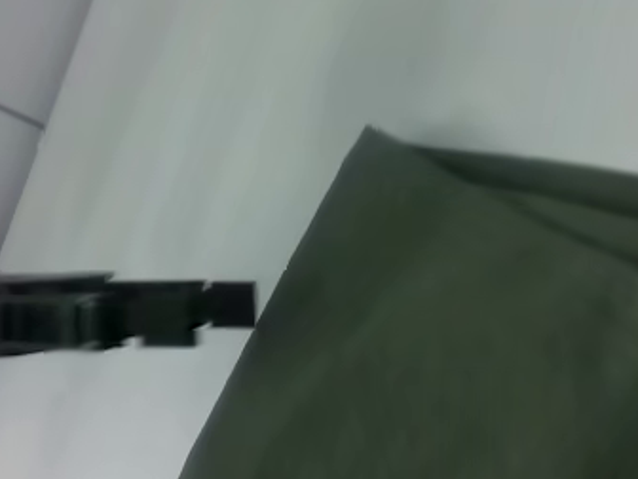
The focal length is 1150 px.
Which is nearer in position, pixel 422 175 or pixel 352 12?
pixel 422 175

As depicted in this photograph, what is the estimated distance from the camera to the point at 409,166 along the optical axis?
1.423 feet

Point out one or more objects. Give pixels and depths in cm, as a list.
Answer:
- shirt [534, 449]: 32.3 cm

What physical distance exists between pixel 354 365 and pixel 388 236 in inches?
2.06

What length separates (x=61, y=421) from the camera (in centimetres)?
63.4

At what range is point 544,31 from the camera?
40.0 centimetres

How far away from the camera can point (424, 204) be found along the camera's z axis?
0.418 metres

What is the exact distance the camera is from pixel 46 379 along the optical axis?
2.217 feet

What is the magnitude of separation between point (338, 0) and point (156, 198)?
166 mm

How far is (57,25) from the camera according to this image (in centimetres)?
88.3

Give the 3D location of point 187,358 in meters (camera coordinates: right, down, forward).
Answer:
(-0.062, 0.055, 0.534)

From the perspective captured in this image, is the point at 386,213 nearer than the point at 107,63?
Yes

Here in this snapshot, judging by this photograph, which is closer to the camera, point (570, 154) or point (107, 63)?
point (570, 154)

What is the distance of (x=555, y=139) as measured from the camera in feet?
1.225

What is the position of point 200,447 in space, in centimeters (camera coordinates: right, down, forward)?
(-4.8, 8.5, 46.6)

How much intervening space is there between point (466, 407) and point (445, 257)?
6.3 centimetres

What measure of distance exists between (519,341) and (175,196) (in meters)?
0.308

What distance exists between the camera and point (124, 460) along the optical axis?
1.814 ft
